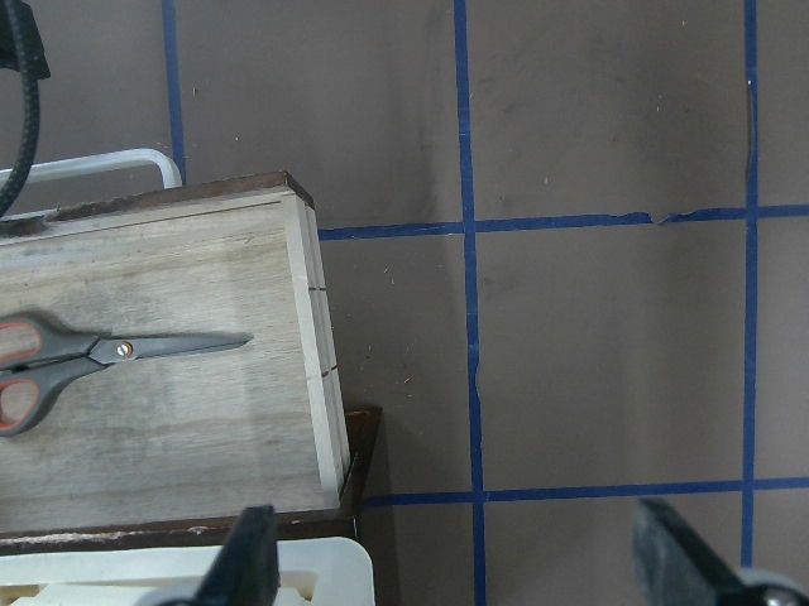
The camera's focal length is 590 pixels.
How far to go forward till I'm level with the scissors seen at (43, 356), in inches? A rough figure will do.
~9 inches
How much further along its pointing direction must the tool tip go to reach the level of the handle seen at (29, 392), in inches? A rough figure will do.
~9 inches
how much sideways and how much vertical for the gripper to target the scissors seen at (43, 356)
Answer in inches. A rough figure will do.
left 10 inches / up 0 inches
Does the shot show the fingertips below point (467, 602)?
no
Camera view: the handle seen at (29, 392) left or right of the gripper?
left
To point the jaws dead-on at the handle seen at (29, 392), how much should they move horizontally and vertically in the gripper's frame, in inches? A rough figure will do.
left 10 inches / down 1 inch
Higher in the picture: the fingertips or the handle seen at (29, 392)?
the handle seen at (29, 392)
